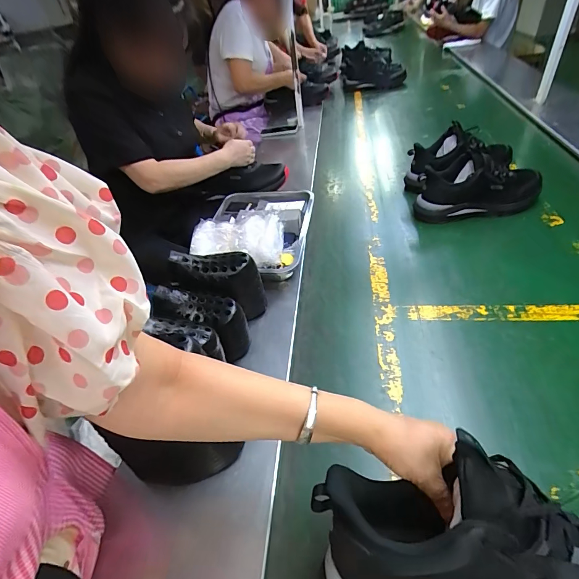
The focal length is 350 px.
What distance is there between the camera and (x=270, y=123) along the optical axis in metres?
1.73

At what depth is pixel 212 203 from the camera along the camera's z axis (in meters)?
1.05

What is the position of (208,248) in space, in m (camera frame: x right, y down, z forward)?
(-0.176, -0.090, 0.760)

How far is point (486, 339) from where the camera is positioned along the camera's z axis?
0.61 metres

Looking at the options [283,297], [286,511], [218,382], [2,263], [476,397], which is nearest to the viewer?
[2,263]

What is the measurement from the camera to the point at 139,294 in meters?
0.24

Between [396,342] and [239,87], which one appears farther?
[239,87]

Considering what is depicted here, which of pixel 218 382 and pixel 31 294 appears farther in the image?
pixel 218 382

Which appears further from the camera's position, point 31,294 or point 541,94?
point 541,94

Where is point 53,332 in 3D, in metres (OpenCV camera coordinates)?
(-0.129, 0.024, 0.190)

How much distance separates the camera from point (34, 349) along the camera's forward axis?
0.20 meters

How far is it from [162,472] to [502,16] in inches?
92.71

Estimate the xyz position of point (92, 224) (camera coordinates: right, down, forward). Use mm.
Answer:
(-126, -41, 222)

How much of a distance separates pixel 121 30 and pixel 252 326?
0.71 m

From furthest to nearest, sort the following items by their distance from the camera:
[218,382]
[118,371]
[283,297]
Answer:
[283,297] > [218,382] > [118,371]

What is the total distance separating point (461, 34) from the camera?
1716mm

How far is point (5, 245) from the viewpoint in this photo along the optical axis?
180mm

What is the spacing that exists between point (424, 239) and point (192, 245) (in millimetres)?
568

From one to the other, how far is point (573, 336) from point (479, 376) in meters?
0.18

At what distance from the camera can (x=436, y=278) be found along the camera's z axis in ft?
2.69

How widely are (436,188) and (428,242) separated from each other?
130 millimetres

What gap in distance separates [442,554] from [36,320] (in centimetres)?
31.7

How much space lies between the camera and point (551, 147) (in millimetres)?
1062
